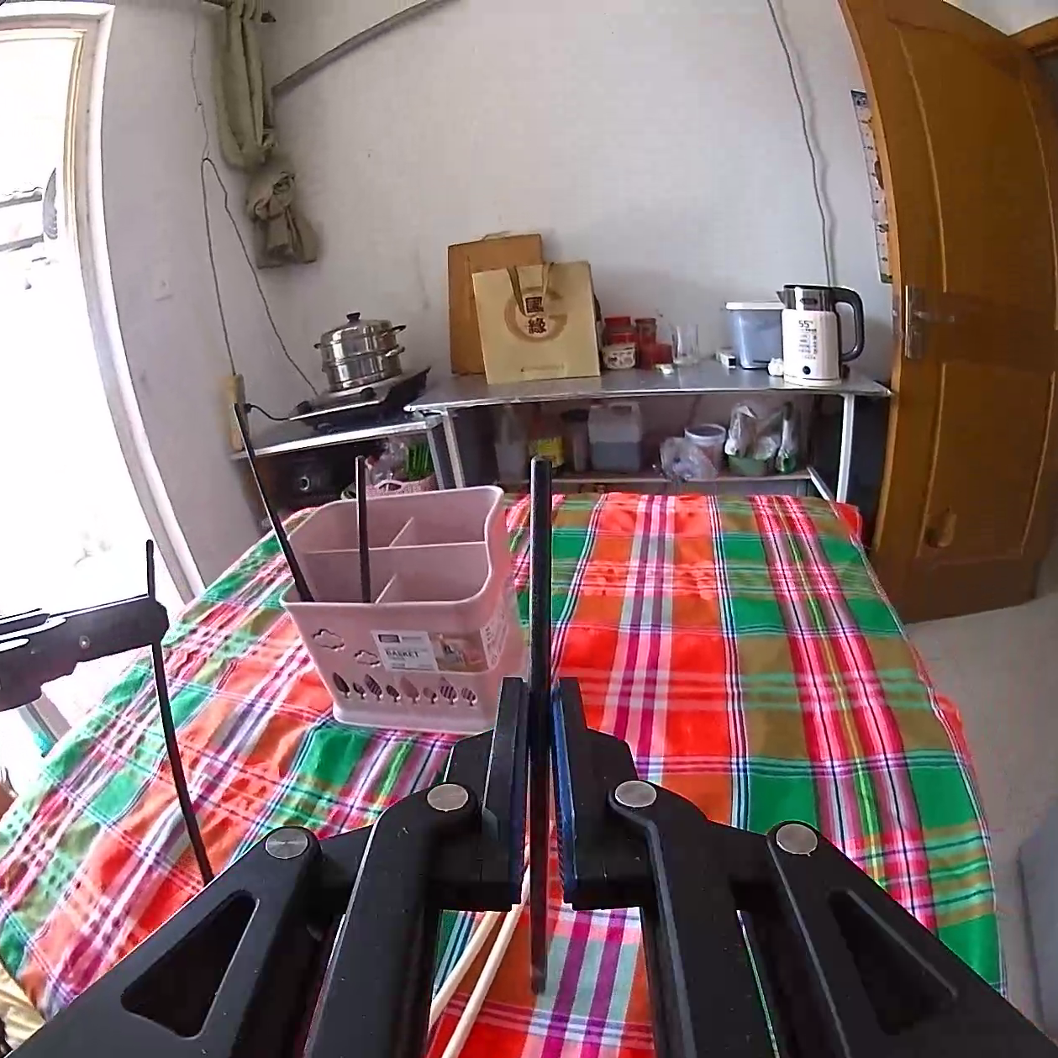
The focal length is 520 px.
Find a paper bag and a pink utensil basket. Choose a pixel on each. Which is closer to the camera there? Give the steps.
Paper bag: pixel (534, 313), depth ≈ 123.9 cm
Pink utensil basket: pixel (422, 658), depth ≈ 31.5 cm
Comparison: 31.5 < 123.9
Answer: pink utensil basket
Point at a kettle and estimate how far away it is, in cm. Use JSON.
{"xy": [810, 323], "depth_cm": 94.2}
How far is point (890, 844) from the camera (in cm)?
20.2
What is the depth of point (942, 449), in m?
1.01
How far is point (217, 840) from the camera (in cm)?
26.6
